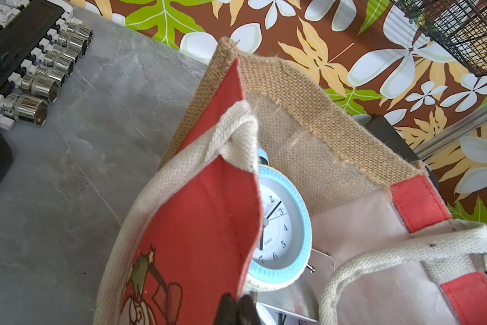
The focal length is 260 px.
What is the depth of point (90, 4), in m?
0.479
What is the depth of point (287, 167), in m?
0.229
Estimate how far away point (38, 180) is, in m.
0.285
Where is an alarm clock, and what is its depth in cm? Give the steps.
Position in the image: (284, 246)
Edge pixels: (275, 289), (288, 179)
Span in the image = √((288 - 275)² + (289 - 179)²) = 111 px
Physical span ≈ 7.4 cm
Depth = focal length · physical span / span in the image = 260 · 7.4 / 111 = 17.3 cm
